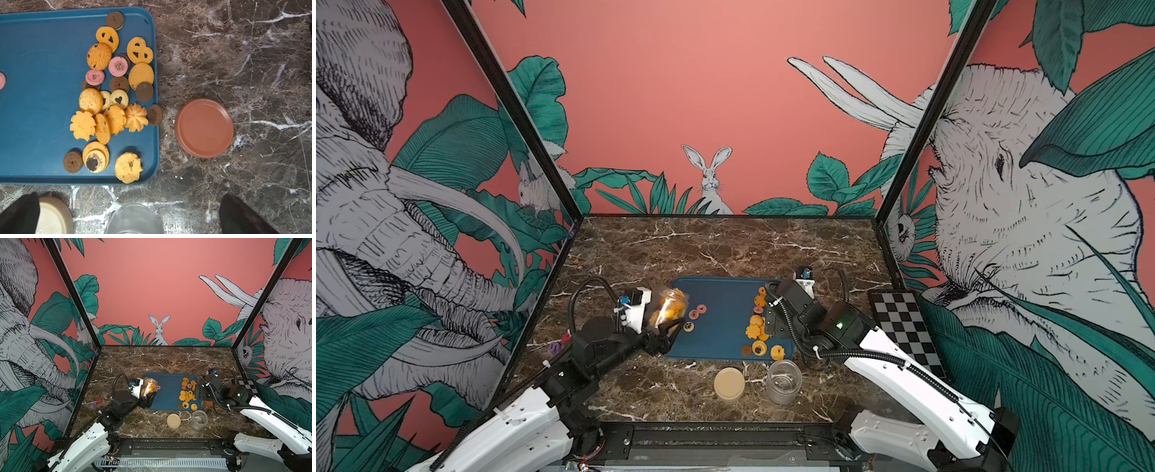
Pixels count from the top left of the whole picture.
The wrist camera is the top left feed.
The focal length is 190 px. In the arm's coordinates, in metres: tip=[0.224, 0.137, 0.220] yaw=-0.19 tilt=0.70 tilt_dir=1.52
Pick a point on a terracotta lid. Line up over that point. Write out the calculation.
Terracotta lid: pixel (203, 128)
Spot straight below the gripper: (144, 161)
Offset right in the picture: about 0.087 m
Offset up in the picture: about 0.047 m
Picture right, in the arm's axes = (cos(yaw), sin(yaw)) = (cos(-0.19), sin(-0.19)) = (0.982, -0.189)
Picture up, in the arm's axes = (-sin(yaw), cos(yaw)) = (0.189, 0.982)
Move = offset right * picture right + offset up * picture up = 0.087 * (0.982, -0.189) + 0.047 * (0.189, 0.982) = (0.094, 0.030) m
Goal = tip + move = (0.224, 0.137) + (0.094, 0.030) = (0.318, 0.167) m
Length of the move = sqrt(0.094^2 + 0.030^2) = 0.099 m
Lined up already (within 0.02 m)? 0.099 >= 0.02, so no
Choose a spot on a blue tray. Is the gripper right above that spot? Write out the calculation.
Blue tray: pixel (34, 155)
Spot straight below the gripper: (144, 161)
Offset right in the picture: about -0.176 m
Offset up in the picture: about 0.006 m
Picture right, in the arm's axes = (cos(yaw), sin(yaw)) = (cos(-0.19), sin(-0.19)) = (0.982, -0.189)
Picture up, in the arm's axes = (-sin(yaw), cos(yaw)) = (0.189, 0.982)
Move = offset right * picture right + offset up * picture up = -0.176 * (0.982, -0.189) + 0.006 * (0.189, 0.982) = (-0.172, 0.039) m
Goal = tip + move = (0.224, 0.137) + (-0.172, 0.039) = (0.052, 0.176) m
Length of the move = sqrt((-0.172)^2 + 0.039^2) = 0.176 m
Lined up (within 0.02 m)? 0.176 >= 0.02, so no
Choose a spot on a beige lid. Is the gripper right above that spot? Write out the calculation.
Beige lid: pixel (52, 230)
Spot straight below the gripper: (144, 161)
Offset right in the picture: about -0.132 m
Offset up in the picture: about -0.090 m
Picture right, in the arm's axes = (cos(yaw), sin(yaw)) = (cos(-0.19), sin(-0.19)) = (0.982, -0.189)
Picture up, in the arm's axes = (-sin(yaw), cos(yaw)) = (0.189, 0.982)
Move = offset right * picture right + offset up * picture up = -0.132 * (0.982, -0.189) + (-0.090) * (0.189, 0.982) = (-0.147, -0.063) m
Goal = tip + move = (0.224, 0.137) + (-0.147, -0.063) = (0.077, 0.074) m
Length of the move = sqrt((-0.147)^2 + (-0.063)^2) = 0.160 m
Lined up (within 0.02 m)? 0.160 >= 0.02, so no
